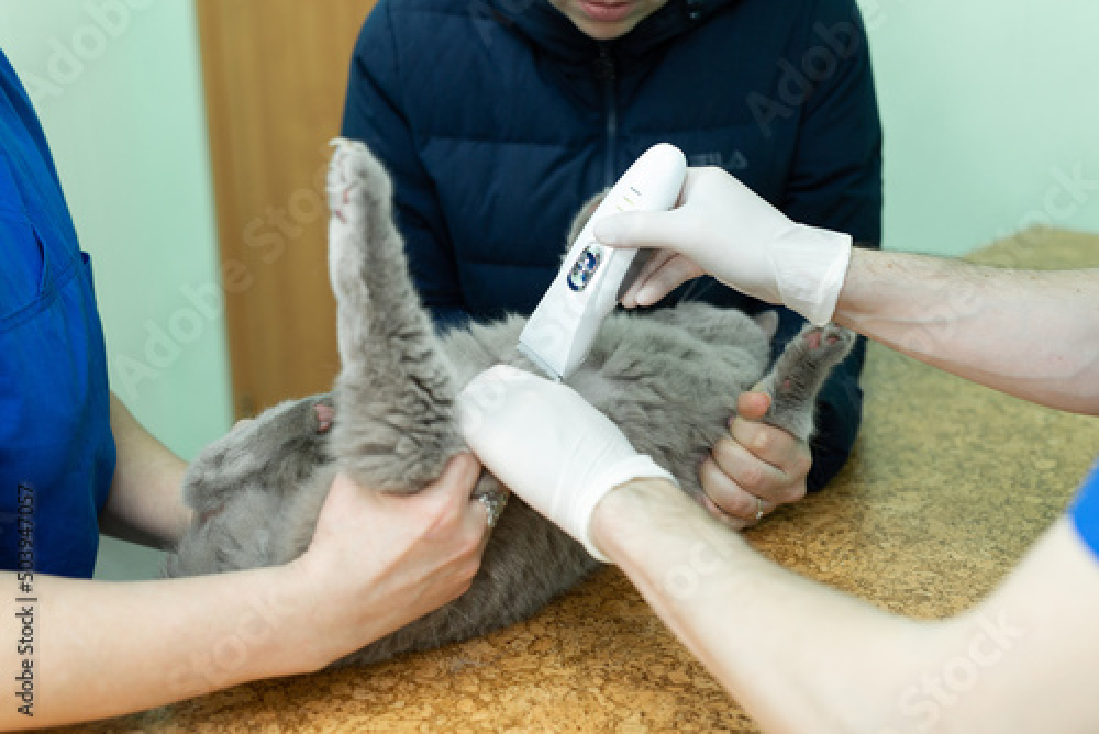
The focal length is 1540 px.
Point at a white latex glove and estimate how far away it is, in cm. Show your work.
Location: (733, 247)
Edges: (598, 223), (845, 271)
Size in the image = √((845 − 598)² + (271 − 223)²) = 252 px
Real size ≈ 16.0 cm
Distance from the camera = focal length × real size / size in the image = 1540 × 16.0 / 252 = 97.8 cm
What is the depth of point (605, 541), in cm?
83.2
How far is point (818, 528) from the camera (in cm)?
106.1
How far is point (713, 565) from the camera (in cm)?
78.2
